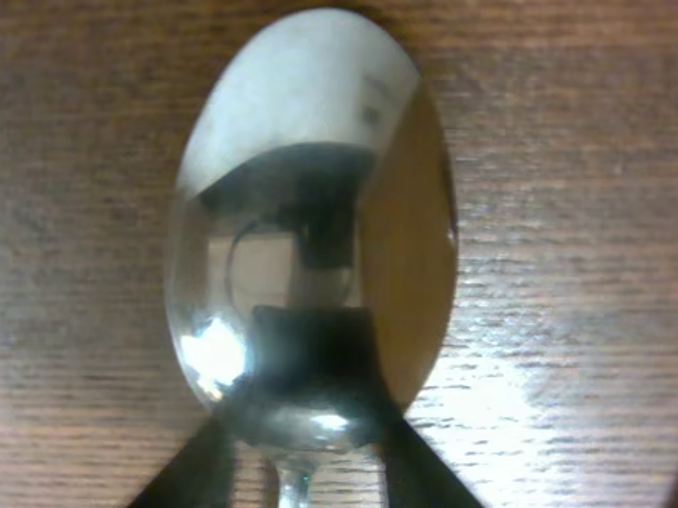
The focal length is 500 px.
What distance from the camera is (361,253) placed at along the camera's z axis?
0.07 metres

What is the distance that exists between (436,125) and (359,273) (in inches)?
0.92

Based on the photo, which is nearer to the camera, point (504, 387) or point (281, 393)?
point (281, 393)

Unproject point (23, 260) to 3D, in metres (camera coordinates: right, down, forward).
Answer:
(-0.052, 0.001, 0.078)

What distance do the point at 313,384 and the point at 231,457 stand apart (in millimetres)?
33

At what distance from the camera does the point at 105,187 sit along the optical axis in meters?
0.07

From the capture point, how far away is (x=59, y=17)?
0.214 ft

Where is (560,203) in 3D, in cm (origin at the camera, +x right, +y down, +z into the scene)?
(3.4, -0.8, 8.0)

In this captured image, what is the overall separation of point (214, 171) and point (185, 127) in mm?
11

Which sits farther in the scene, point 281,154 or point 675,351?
point 675,351

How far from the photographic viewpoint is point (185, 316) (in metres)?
0.07

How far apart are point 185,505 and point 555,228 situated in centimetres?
6.7

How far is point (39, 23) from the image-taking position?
65 mm

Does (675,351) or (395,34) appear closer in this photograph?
(395,34)

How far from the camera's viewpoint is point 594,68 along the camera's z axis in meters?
0.07

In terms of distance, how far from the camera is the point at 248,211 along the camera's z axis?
0.07 metres

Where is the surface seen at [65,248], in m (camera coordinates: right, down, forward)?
(-0.044, -0.001, 0.078)

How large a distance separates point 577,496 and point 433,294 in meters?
0.06

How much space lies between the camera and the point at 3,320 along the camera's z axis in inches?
3.25

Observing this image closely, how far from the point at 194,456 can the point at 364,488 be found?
43mm

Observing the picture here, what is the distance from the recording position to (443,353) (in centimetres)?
8.9
